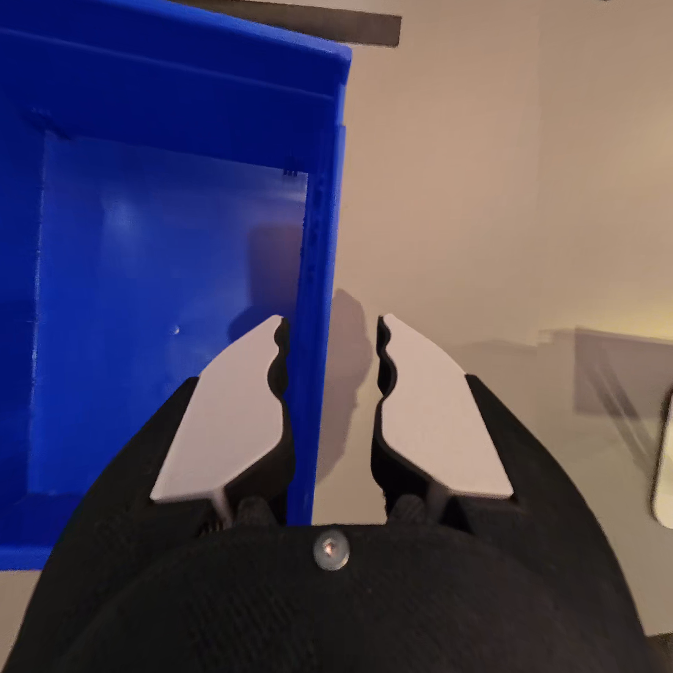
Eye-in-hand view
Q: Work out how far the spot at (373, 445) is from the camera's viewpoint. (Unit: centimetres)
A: 7.7
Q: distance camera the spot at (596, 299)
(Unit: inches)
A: 12.5
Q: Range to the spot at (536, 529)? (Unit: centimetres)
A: 5.7
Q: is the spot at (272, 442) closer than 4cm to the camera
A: No
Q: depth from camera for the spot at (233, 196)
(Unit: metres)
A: 0.230
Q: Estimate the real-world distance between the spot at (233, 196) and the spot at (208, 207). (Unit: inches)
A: 0.8
